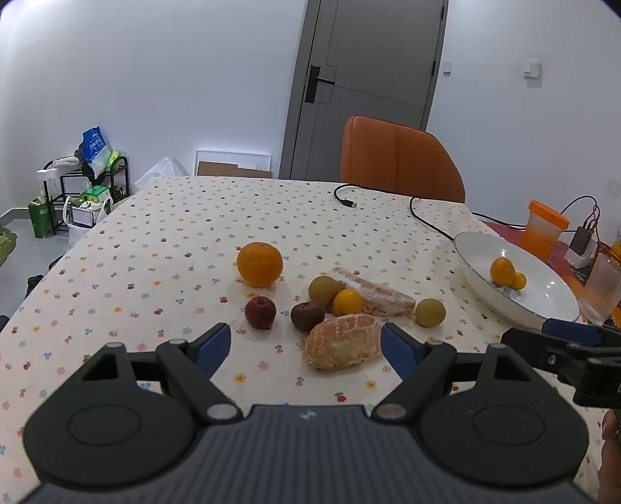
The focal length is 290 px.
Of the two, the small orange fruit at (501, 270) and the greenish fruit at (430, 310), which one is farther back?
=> the small orange fruit
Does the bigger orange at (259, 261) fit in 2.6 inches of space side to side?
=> yes
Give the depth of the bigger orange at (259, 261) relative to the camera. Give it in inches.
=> 9.6 inches
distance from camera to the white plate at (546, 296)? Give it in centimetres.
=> 30.5 centimetres
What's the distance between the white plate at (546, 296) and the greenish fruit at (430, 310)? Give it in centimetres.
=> 24.4 centimetres
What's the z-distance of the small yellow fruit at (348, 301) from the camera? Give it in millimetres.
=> 233 millimetres
